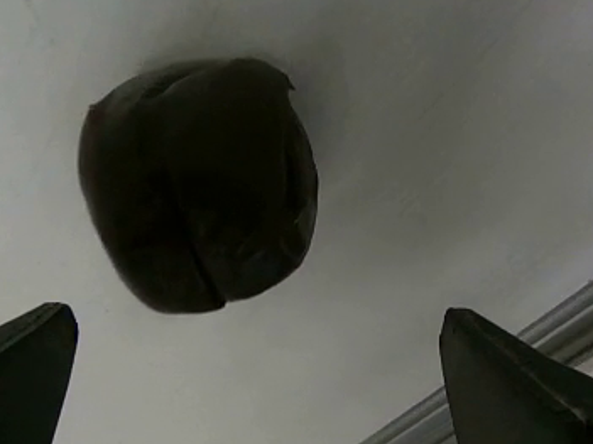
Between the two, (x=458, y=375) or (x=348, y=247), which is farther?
(x=348, y=247)

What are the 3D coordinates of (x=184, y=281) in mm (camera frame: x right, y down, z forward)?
(-25, 13, 146)

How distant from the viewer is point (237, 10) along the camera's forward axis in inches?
6.29

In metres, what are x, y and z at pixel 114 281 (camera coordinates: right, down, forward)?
(-0.061, 0.020, 0.220)

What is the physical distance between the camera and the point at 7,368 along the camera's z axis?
114 millimetres

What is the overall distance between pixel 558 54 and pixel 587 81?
1.2 cm

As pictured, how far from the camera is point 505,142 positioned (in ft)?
0.61

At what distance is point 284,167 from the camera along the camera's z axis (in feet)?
0.48

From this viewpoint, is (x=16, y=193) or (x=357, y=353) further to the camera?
(x=357, y=353)

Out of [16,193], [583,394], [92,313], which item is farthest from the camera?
[92,313]

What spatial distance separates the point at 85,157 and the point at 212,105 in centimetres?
3.0

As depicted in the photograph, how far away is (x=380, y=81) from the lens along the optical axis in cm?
17.3

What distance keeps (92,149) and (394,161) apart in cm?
8.6

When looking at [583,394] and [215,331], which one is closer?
[583,394]

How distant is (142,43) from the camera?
0.16 metres

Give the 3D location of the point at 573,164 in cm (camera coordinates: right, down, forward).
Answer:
(8.0, -1.6, 19.3)

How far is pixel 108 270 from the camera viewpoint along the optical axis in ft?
0.71

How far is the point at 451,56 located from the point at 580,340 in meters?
0.14

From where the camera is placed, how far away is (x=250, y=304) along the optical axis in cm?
23.0

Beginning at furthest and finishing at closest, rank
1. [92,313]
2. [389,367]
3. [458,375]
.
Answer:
[389,367] → [92,313] → [458,375]

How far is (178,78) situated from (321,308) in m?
0.11

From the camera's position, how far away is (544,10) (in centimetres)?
16.2

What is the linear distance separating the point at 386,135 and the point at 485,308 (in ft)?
0.28
